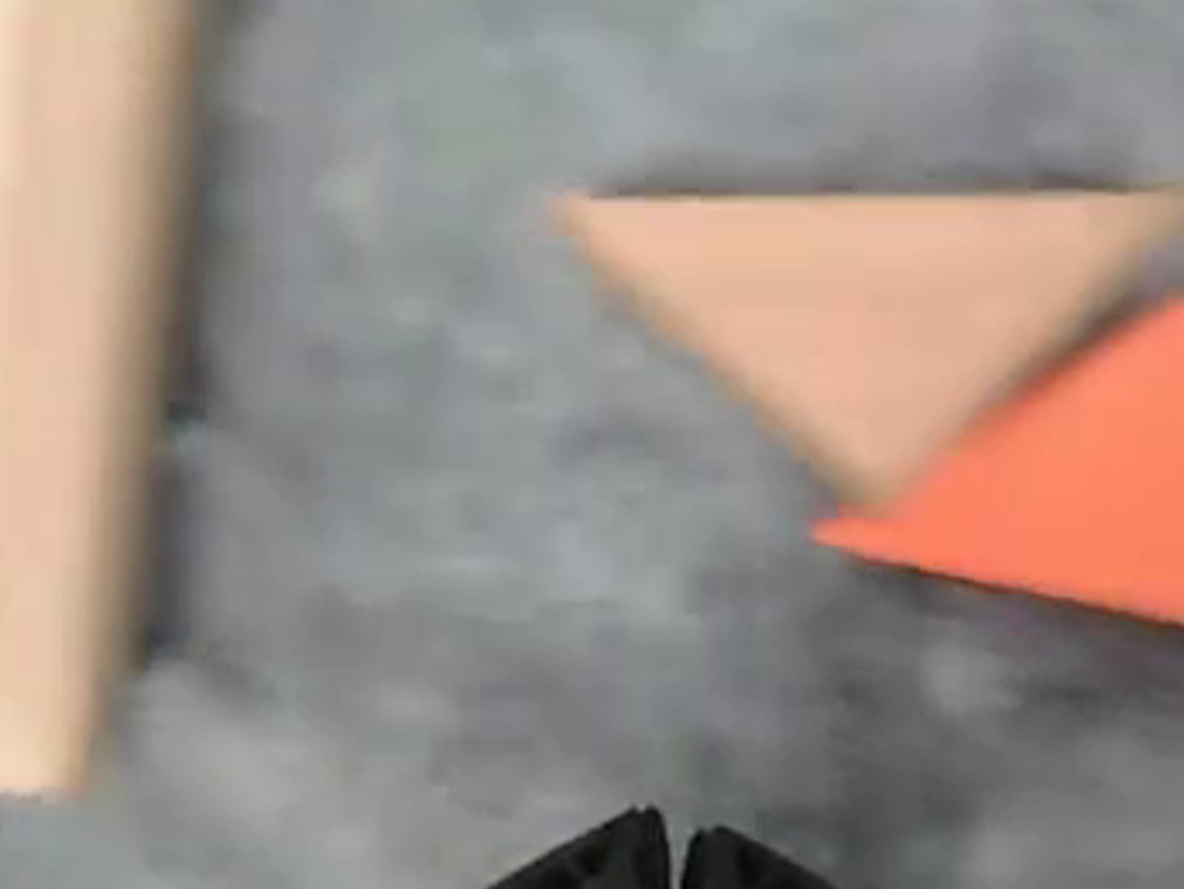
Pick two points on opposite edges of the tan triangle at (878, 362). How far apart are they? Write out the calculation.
Real size ≈ 2.3 cm
Endpoints: (876, 197), (880, 499)
Size in the image = sqrt((880 - 876)^2 + (499 - 197)^2) = 302 px
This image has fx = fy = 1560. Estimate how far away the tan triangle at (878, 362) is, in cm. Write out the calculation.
Distance = focal length * real size / size in the image = 1560 * 2.3 / 302 = 11.9 cm
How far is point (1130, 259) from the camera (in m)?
0.123
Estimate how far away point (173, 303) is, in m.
0.126
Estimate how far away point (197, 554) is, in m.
0.131
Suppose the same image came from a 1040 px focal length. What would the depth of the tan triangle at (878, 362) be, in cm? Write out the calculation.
Distance = focal length * real size / size in the image = 1040 * 2.3 / 302 = 7.9 cm
